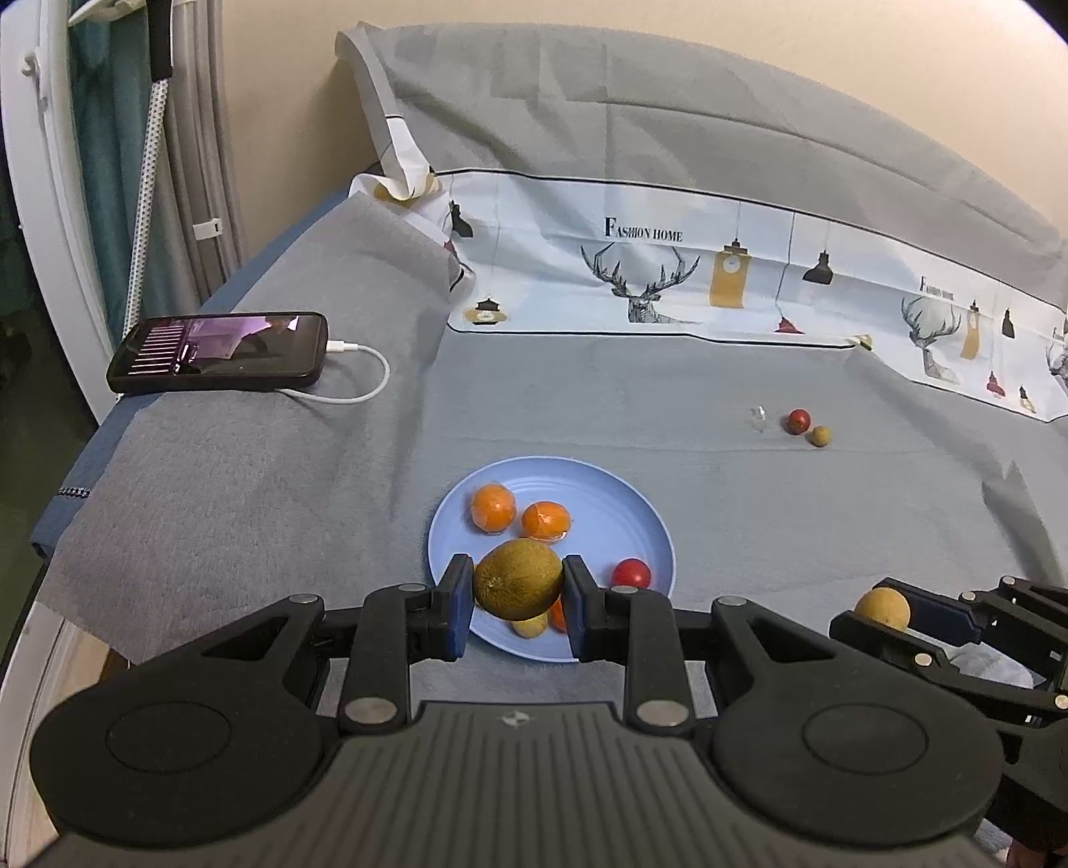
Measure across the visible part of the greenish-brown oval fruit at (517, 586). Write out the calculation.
Actual size ~ 2.3 cm
Opposite edges: (517, 539), (517, 620)
Apparent size = 620 - 539 = 81 px
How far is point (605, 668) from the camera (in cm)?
33.8
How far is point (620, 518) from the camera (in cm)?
43.1
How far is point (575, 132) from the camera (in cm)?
60.4
